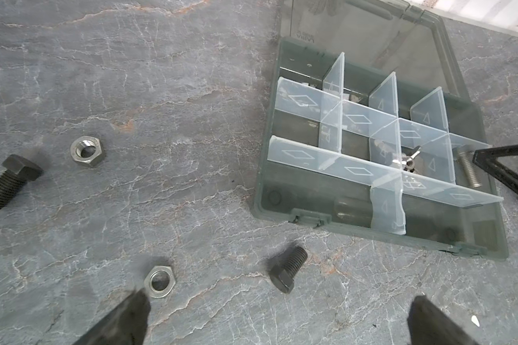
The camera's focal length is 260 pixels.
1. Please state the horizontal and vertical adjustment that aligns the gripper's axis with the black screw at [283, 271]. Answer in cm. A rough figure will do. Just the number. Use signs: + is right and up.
(1, -11)
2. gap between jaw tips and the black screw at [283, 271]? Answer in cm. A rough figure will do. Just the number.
16
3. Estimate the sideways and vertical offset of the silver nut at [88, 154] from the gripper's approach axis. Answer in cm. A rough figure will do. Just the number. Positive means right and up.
(-18, -2)
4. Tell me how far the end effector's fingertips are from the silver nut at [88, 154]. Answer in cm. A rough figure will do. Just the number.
24
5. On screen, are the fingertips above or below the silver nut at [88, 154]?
below
